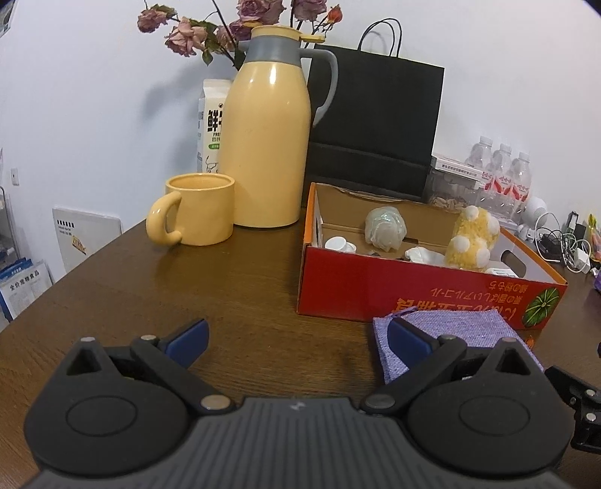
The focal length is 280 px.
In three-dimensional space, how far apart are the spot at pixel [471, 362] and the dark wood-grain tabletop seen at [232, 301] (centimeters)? Around 21.6 centimeters, point to point.
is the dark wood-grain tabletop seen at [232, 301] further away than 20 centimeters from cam yes
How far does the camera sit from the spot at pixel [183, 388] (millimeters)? Close to 63 millimeters.
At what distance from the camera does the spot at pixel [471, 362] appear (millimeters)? That's 79 millimeters.
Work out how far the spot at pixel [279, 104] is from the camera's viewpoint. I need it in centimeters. 34.4 centimeters, roughly.
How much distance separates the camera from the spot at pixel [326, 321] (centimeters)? 24.8 centimeters.
